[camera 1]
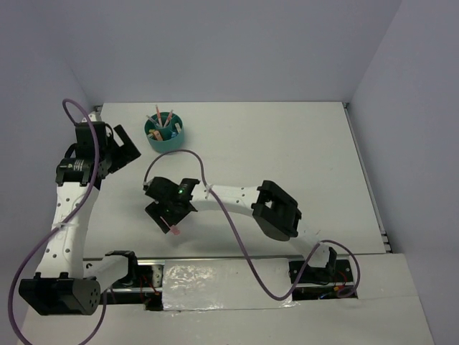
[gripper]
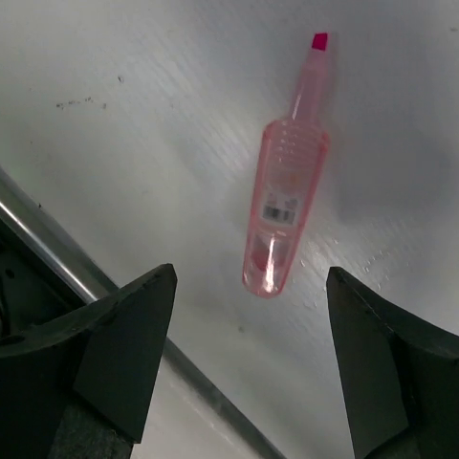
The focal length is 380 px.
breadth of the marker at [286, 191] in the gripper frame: 0.03 metres
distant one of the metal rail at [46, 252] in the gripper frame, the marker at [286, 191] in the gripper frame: The metal rail
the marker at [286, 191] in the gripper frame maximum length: 0.12 metres
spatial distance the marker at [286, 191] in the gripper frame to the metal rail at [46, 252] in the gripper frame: 0.15 metres
